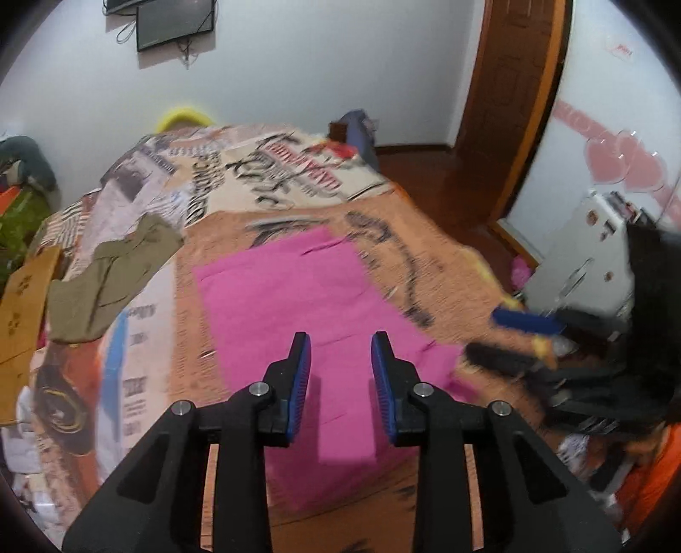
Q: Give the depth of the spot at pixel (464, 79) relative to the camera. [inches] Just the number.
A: 61.3
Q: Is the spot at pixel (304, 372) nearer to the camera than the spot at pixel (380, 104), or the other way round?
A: spot at pixel (304, 372)
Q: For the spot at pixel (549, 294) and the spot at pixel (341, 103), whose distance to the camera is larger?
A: spot at pixel (341, 103)
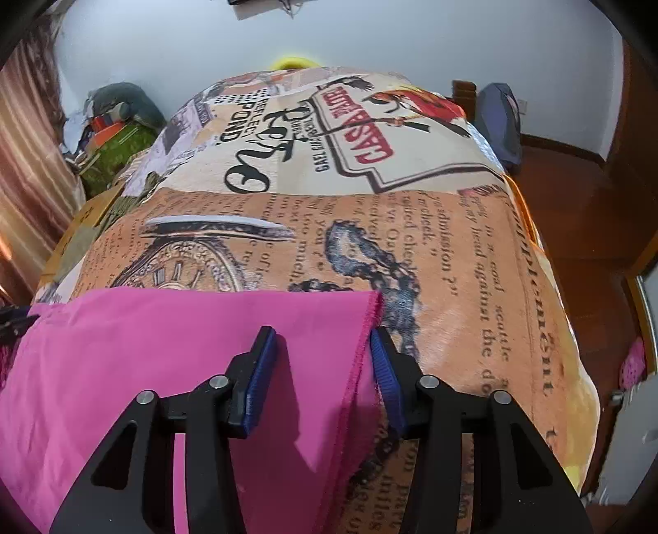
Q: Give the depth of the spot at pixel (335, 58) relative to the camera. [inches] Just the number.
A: 35.9
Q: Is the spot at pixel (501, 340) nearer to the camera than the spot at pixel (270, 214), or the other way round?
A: spot at pixel (501, 340)
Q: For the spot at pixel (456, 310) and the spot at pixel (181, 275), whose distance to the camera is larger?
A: spot at pixel (181, 275)
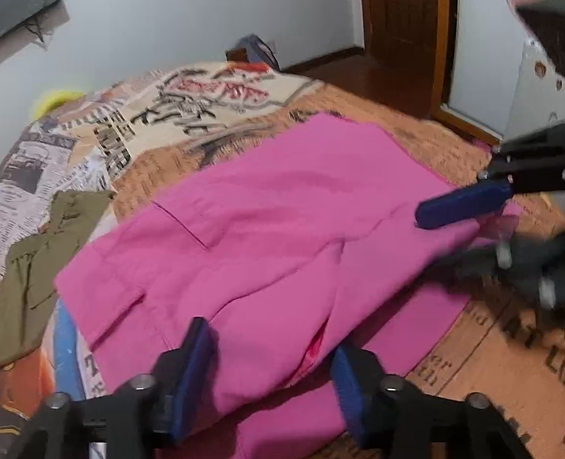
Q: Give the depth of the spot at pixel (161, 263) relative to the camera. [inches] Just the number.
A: 6.5
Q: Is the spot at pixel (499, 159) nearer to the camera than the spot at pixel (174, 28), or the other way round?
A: spot at pixel (499, 159)
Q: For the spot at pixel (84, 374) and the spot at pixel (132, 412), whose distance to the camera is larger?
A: spot at pixel (84, 374)
